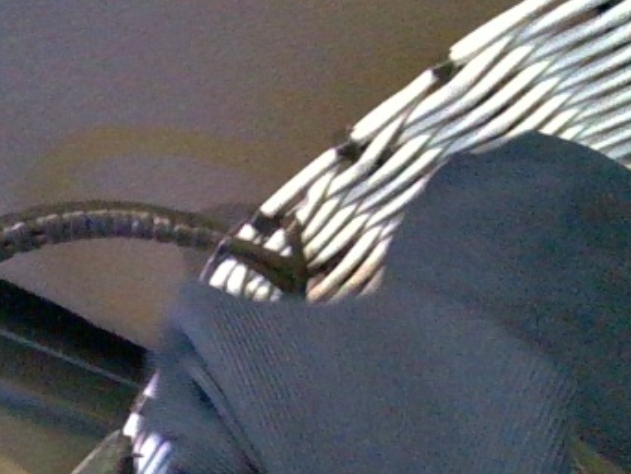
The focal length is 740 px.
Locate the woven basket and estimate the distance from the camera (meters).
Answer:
(624, 67), 0.225 meters

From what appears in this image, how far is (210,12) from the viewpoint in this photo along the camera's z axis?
232mm

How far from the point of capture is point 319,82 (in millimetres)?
258

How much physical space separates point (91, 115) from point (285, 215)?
8.0 cm

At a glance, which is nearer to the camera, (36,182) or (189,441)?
(189,441)

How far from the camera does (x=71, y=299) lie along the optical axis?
0.330m

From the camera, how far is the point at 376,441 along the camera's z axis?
10.1 centimetres

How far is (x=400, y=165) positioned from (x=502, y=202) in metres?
0.056

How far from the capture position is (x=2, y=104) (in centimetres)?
24.3

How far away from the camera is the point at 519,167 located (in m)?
0.192

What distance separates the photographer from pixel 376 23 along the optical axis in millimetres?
245

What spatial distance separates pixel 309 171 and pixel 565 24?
8.1 cm

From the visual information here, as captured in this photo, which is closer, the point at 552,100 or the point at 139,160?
the point at 552,100

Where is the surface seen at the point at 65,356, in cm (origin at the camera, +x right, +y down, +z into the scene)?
(-12.4, 5.9, 35.4)

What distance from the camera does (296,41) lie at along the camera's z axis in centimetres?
24.5

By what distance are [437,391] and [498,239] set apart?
7.5 cm

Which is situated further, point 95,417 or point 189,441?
point 95,417

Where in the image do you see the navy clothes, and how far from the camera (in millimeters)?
[459, 439], 96 millimeters

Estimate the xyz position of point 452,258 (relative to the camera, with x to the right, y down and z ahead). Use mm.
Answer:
(31, 5, 172)
